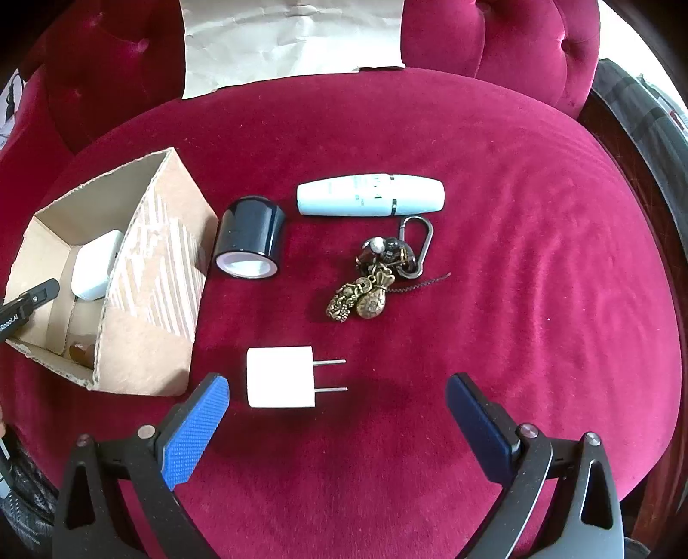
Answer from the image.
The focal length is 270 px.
For this photo, is the spot at (142, 210) or the spot at (444, 427) closer to the camera? Answer: The spot at (142, 210).
In terms of distance from the camera, does the spot at (306, 229) exceed the spot at (176, 292)? Write 1 for yes and 0 for no. Answer: 1
the spot at (358, 388) further than 30 cm from cam
Write 1 for yes and 0 for no. Answer: 0
